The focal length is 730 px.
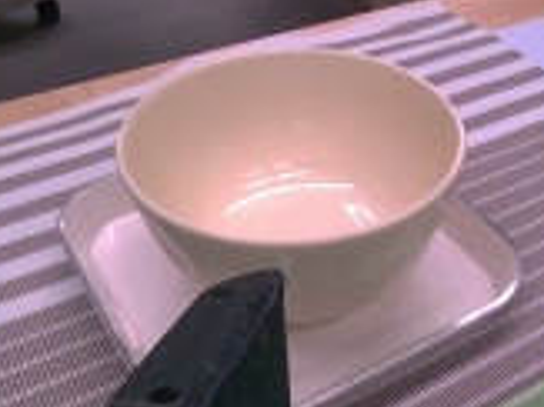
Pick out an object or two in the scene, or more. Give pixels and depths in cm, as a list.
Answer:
- small square plate [472, 281]: 28.8 cm

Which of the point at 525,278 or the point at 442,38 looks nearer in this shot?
the point at 525,278

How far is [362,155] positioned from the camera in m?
0.31

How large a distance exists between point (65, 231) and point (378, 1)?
1.62 metres

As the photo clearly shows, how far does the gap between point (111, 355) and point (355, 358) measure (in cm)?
9.0

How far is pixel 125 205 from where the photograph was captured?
33.8 cm

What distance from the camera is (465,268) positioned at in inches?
11.58

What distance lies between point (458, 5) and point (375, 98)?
27.2cm

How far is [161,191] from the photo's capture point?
28.2cm

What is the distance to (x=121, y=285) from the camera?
1.007ft

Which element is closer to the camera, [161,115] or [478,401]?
[478,401]

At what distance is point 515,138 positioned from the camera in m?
0.37

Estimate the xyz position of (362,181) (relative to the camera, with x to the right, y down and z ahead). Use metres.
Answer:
(0.040, -0.009, 0.317)

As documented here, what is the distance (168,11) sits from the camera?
6.087 ft

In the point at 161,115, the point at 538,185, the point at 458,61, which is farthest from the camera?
the point at 458,61

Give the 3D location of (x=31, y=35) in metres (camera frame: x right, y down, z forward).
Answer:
(-0.514, -0.366, 1.791)

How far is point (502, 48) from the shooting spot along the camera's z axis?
444 mm

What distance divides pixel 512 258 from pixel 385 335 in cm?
6.0
